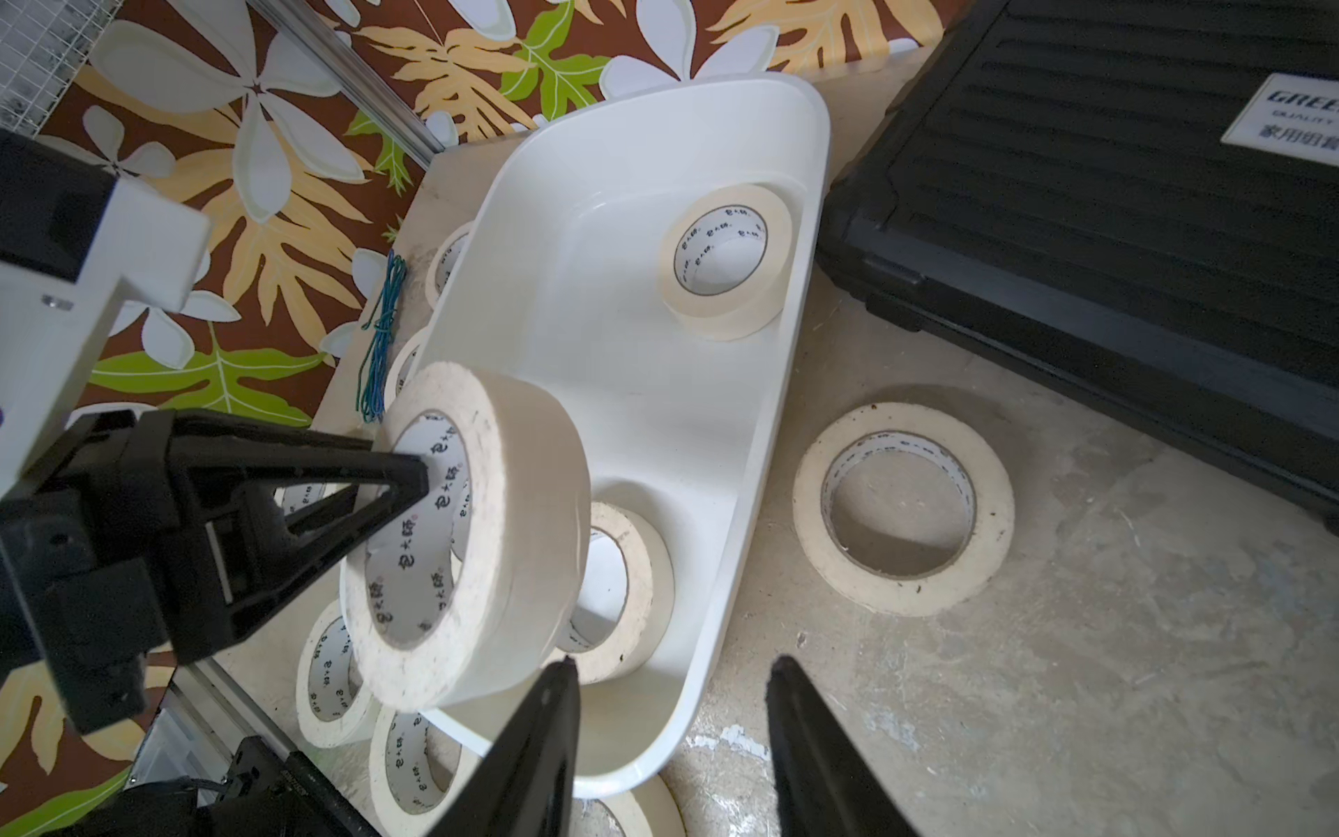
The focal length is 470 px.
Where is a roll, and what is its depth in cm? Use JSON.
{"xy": [909, 428], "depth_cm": 28.1}
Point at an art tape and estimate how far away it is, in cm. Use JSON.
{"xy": [448, 643], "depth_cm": 14.7}
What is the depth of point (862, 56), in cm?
45.6
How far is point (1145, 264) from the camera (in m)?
0.221
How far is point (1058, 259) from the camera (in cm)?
23.8
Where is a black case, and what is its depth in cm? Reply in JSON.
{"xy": [1048, 219], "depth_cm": 24.5}
